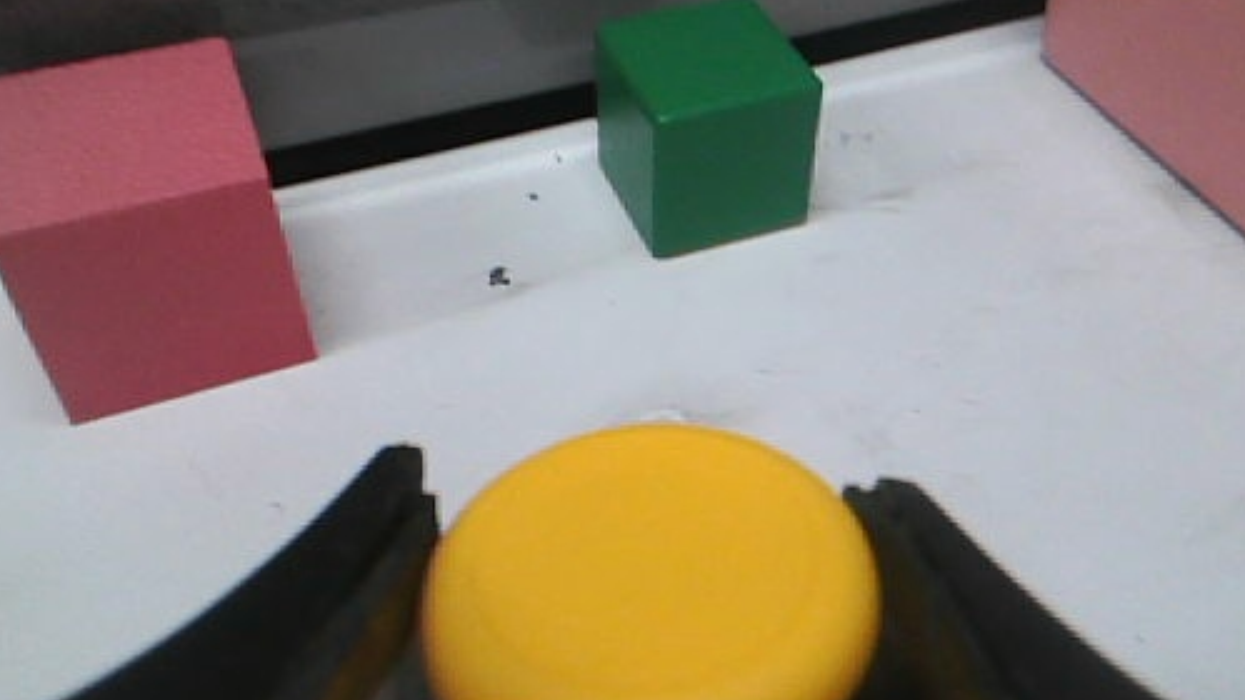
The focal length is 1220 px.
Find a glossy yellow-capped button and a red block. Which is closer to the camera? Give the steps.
Glossy yellow-capped button: at (651, 616), depth ≈ 9.5 cm
Red block: at (128, 231), depth ≈ 27.0 cm
Comparison: 9.5 < 27.0
Answer: glossy yellow-capped button
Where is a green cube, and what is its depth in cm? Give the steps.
Location: (706, 93)
Edges: (684, 9), (737, 238)
Span in pixels = √((737 − 684)² + (238 − 9)²) = 235 px
Real span ≈ 6.6 cm
Distance = focal length × real span ÷ span in pixels = 1220 × 6.6 ÷ 235 = 34.3 cm
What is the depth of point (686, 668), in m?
0.091
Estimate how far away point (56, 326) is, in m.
0.280
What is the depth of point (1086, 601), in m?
0.270
